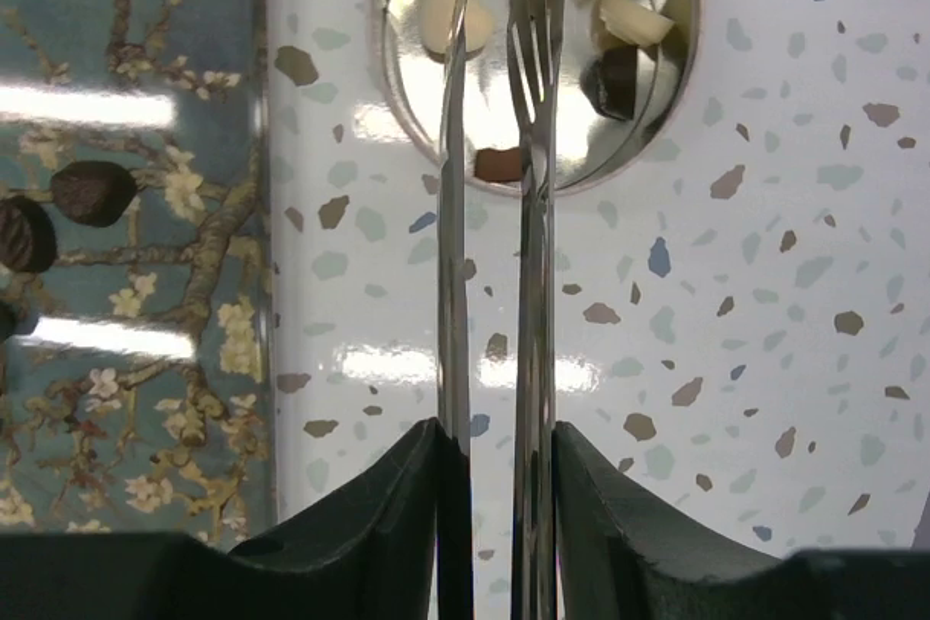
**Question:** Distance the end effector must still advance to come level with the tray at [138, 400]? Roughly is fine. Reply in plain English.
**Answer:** The gripper's remaining advance to be level with the tray at [138, 400] is 11cm.

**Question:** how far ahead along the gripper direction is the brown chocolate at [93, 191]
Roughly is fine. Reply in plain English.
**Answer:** The fingertips would come level with the brown chocolate at [93, 191] after a forward move of 15cm.

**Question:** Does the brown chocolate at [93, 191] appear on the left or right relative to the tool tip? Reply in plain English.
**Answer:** Horizontally, the brown chocolate at [93, 191] is offset from the gripper to the left.

